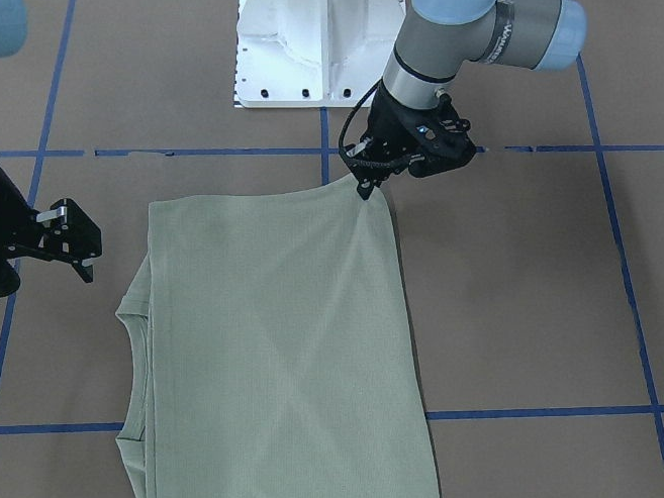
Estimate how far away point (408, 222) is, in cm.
95.7
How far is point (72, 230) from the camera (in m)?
0.60
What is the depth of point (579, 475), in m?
0.82
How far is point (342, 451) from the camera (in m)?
0.81
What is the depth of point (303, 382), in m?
0.84
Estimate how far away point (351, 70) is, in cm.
104.1
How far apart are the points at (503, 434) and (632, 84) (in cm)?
60.9
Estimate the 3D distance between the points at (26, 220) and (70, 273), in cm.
33.0
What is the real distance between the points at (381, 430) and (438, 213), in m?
0.33
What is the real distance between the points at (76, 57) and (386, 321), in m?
0.65
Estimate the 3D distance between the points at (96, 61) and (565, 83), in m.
0.71
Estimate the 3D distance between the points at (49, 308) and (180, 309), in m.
0.17
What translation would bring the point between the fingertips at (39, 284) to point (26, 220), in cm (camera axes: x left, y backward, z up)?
-3.6, 9.7, 4.7
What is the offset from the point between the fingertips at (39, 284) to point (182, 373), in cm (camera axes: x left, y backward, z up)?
-9.5, -16.0, -9.7
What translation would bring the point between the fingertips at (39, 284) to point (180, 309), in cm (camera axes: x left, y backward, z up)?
-8.2, -19.6, -2.0
